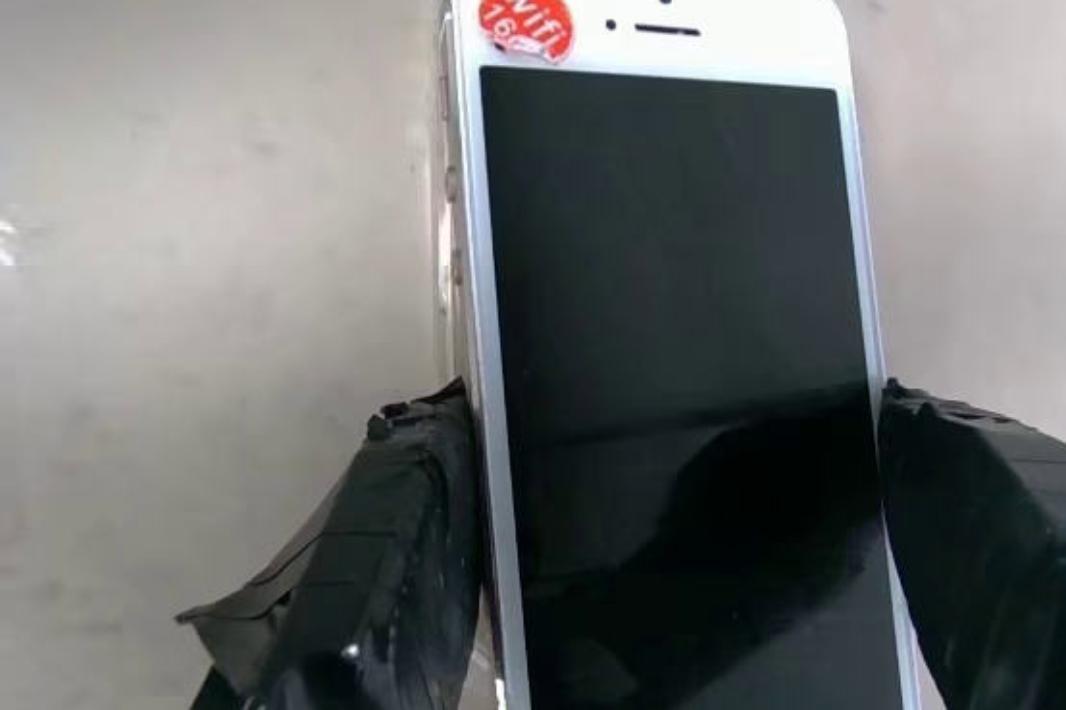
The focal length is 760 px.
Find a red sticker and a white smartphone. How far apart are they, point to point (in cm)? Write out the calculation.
Red sticker: at (524, 16), depth ≈ 9.2 cm
White smartphone: at (707, 651), depth ≈ 9.0 cm
Difference across the image ≈ 8.0 cm
Depth difference = 9.2 - 9.0 = 0.2 cm
Total distance = √(difference across the image² + depth difference²) = √(8.0² + 0.2²) = 8.0 cm
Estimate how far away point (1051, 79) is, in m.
0.131
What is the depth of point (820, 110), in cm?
10.5
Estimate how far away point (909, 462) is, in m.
0.091
